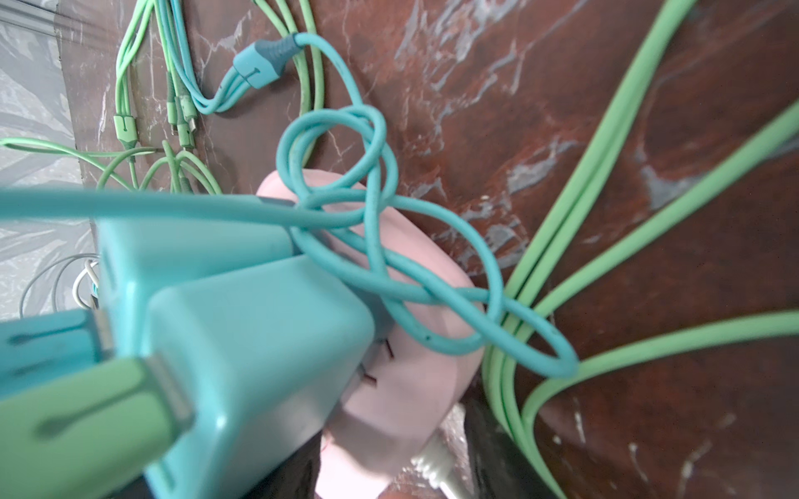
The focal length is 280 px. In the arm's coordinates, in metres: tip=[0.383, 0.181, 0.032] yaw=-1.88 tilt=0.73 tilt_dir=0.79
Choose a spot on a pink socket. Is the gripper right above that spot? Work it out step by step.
Pink socket: at (411, 389)
Spot straight below the gripper: (385, 411)
Gap right in the picture ≈ 0.014 m
Gap up in the picture ≈ 0.016 m
Picture right, in the arm's axes = (cos(yaw), sin(yaw)) = (cos(-1.88), sin(-1.88)) = (-0.304, -0.953)
Picture up, in the arm's axes = (-sin(yaw), cos(yaw)) = (0.953, -0.304)
Move = gap right · picture right + gap up · picture up = 0.014 · (-0.304, -0.953) + 0.016 · (0.953, -0.304) = (0.011, -0.018) m
Target = tip + move = (0.383, 0.181) + (0.011, -0.018) = (0.394, 0.163) m
Distance to move = √(0.011² + (-0.018)²) = 0.021 m
Lined up (within 0.02 m)? 0.021 ≥ 0.02, so no
